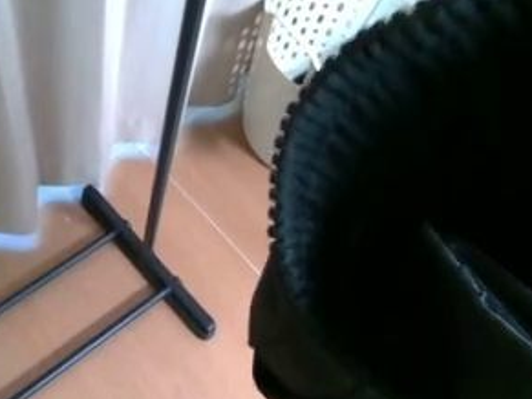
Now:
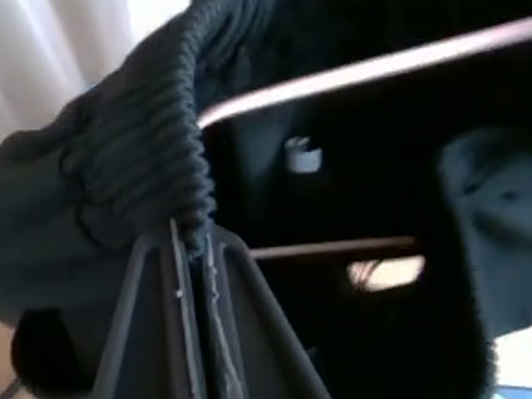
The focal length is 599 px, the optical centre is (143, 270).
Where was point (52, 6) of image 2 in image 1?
[24, 90]
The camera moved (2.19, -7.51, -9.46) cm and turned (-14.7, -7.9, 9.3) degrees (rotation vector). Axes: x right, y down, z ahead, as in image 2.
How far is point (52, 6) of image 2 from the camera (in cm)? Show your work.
Same point in image 1: (24, 90)
Lens distortion: small
With the camera's turn undone = (24, 90) rotated by (14.7, 7.9, -9.3) degrees = (56, -71)
Parallax in y = -71 − 6 = -77 px
Pixels from centre = -71 − 270 = -341 px
Depth = (focal length × move down − pixels from centre × move ahead) / parallax = (599 × (-7.51) − (-341) × (-9.46)) / (-77) = (-4498.49 − 3225.86) / (-77) = -7724.35 / (-77) = 100.3 cm
